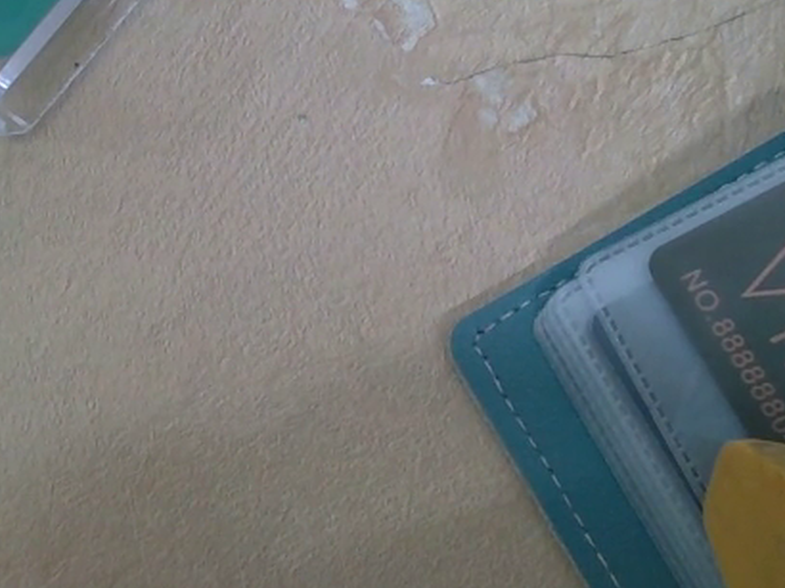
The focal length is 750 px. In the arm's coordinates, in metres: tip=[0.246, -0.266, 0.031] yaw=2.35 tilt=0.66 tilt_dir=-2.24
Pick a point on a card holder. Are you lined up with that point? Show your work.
Card holder: pixel (523, 374)
Spot straight below the gripper: (339, 466)
Gap right in the image ≈ 0.026 m
Gap up in the image ≈ 0.014 m
Image right, in the arm's axes = (cos(yaw), sin(yaw)) = (cos(2.35), sin(2.35)) = (-0.703, 0.711)
Image up, in the arm's axes = (-sin(yaw), cos(yaw)) = (-0.711, -0.703)
Move = gap right × image right + gap up × image up = 0.026 × (-0.703, 0.711) + 0.014 × (-0.711, -0.703) = (-0.028, 0.009) m
Target = tip + move = (0.246, -0.266) + (-0.028, 0.009) = (0.218, -0.257) m
Distance to move = √((-0.028)² + 0.009²) = 0.029 m
Lined up (within 0.02 m)? 0.029 ≥ 0.02, so no
